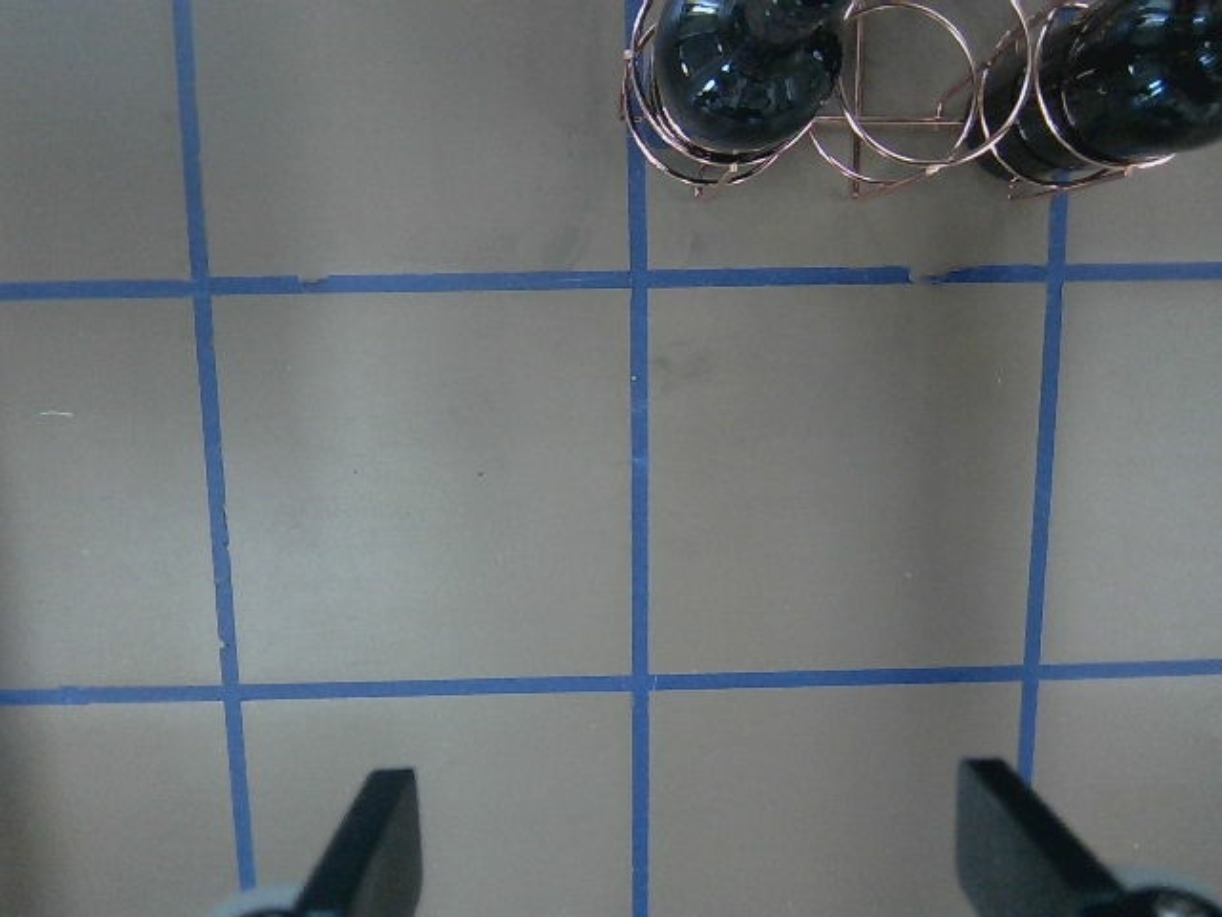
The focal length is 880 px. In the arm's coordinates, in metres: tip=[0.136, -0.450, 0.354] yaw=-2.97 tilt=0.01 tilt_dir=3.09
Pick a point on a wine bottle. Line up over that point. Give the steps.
Wine bottle: at (745, 67)
Spot straight below the gripper: (629, 498)
Offset right in the image ≈ 0.038 m
Offset up in the image ≈ 0.179 m
Image right, in the arm's axes = (cos(yaw), sin(yaw)) = (cos(-2.97), sin(-2.97)) = (-0.985, -0.171)
Image up, in the arm's axes = (-sin(yaw), cos(yaw)) = (0.171, -0.985)
Move = offset right * image right + offset up * image up = 0.038 * (-0.985, -0.171) + 0.179 * (0.171, -0.985) = (-0.007, -0.183) m
New position = tip + move = (0.136, -0.450) + (-0.007, -0.183) = (0.129, -0.633) m
Distance to move = sqrt((-0.007)^2 + (-0.183)^2) = 0.183 m
Lined up already (within 0.02 m)? 0.183 >= 0.02, so no
